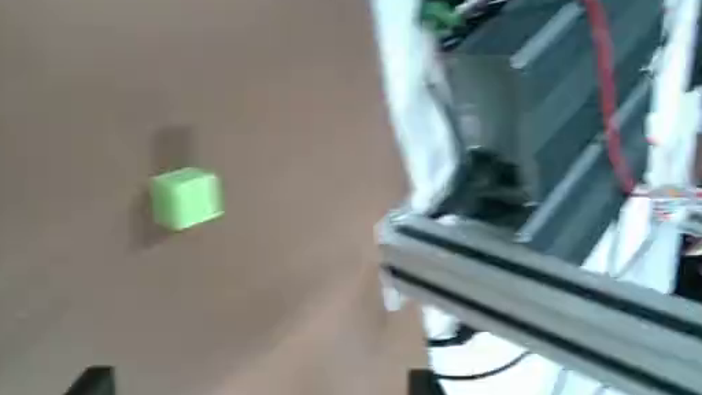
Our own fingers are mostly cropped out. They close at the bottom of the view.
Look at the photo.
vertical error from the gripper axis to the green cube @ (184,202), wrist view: up: 44 mm
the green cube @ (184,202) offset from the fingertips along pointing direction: 71 mm
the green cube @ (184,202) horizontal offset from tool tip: left: 38 mm
